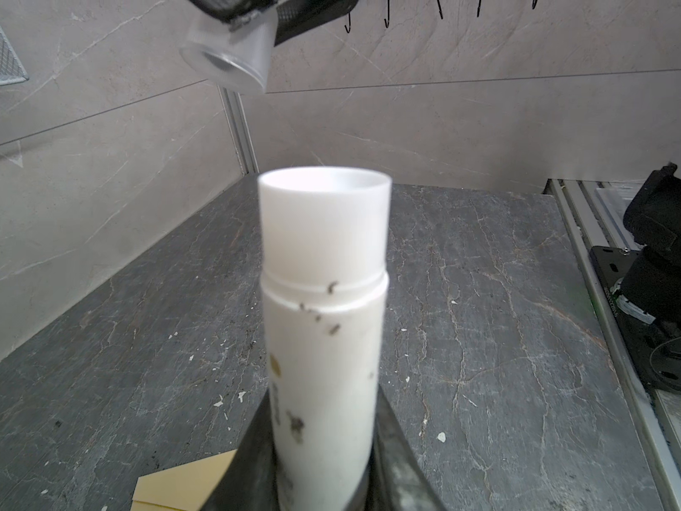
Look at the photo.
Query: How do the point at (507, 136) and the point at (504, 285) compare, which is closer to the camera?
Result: The point at (504, 285)
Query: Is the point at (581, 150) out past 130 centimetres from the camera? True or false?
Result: False
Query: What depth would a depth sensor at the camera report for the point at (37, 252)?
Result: Roughly 41 centimetres
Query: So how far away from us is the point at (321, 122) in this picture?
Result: Roughly 68 centimetres
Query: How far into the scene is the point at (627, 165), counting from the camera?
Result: Roughly 53 centimetres
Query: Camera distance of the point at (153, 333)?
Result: Roughly 38 centimetres
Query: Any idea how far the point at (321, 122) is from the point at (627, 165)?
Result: Roughly 60 centimetres
